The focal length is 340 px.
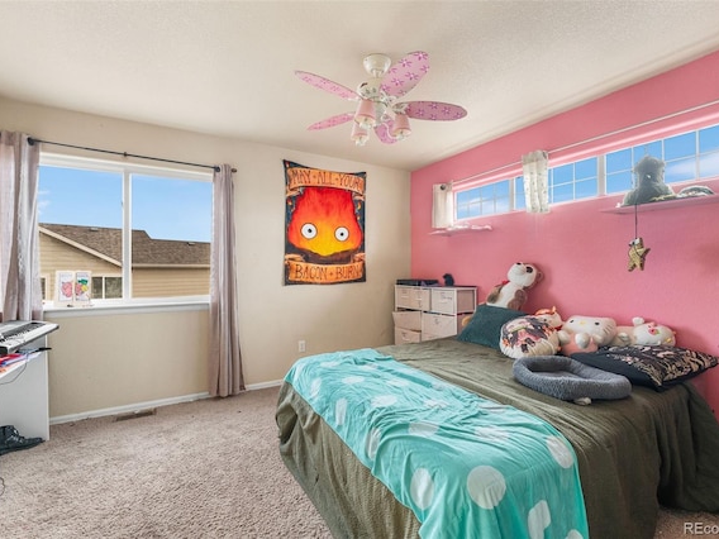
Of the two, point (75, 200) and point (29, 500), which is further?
point (75, 200)

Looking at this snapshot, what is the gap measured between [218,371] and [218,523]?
1720mm

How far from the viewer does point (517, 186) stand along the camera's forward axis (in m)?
3.21

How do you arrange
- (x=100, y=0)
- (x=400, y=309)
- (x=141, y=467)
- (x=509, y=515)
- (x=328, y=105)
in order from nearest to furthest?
1. (x=509, y=515)
2. (x=100, y=0)
3. (x=141, y=467)
4. (x=328, y=105)
5. (x=400, y=309)

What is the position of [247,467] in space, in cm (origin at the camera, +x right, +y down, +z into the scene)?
(-69, 122, 212)

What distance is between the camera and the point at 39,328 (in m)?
2.26

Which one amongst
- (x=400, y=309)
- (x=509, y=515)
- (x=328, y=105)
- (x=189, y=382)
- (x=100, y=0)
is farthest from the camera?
(x=400, y=309)

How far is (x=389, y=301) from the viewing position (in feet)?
14.3

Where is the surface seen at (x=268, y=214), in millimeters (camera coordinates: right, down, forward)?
(-943, -575, 3590)

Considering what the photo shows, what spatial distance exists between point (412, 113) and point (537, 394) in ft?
5.48

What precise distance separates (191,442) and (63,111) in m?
2.77

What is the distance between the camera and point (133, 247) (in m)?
3.13

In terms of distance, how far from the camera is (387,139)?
2304 millimetres

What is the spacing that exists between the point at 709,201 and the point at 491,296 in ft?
5.08

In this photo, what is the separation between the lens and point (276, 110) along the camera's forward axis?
2.77 m

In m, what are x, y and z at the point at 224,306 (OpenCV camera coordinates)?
(-1.26, 0.35, 3.21)

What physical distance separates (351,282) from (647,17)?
3163mm

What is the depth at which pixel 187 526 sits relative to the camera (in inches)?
64.0

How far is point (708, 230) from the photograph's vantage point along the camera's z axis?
81.4 inches

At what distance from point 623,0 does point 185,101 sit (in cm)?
277

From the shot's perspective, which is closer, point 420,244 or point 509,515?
point 509,515

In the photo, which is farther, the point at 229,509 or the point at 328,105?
the point at 328,105

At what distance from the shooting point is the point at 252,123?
9.89 ft
